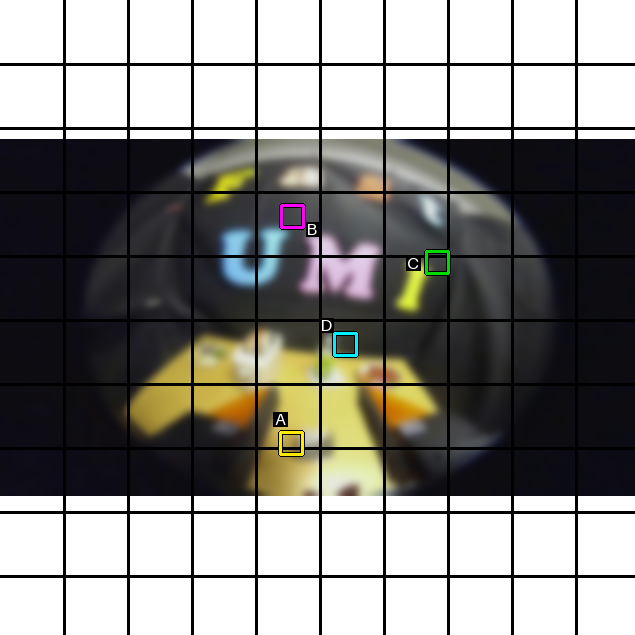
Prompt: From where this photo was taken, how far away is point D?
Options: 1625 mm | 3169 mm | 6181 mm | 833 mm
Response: 833 mm

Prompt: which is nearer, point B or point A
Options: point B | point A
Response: point A

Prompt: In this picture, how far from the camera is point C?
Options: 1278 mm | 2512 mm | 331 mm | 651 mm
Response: 651 mm

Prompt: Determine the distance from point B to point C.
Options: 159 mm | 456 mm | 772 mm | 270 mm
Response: 772 mm

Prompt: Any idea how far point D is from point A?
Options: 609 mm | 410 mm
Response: 609 mm

